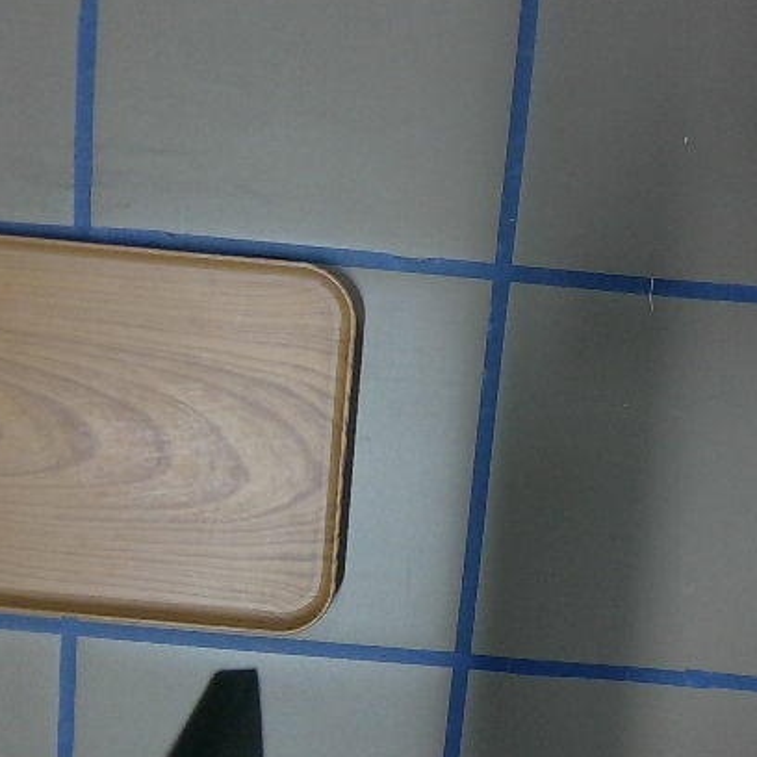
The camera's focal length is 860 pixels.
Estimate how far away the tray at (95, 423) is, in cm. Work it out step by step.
Physical size ≈ 22.4 cm
Edges: (79, 615), (109, 247)
Size in the image = √((109 - 79)² + (615 - 247)²) = 369 px
Depth = focal length × physical size / size in the image = 860 × 22.4 / 369 = 52.2 cm
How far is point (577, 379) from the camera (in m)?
0.51
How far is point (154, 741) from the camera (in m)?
0.54
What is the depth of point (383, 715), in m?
0.54
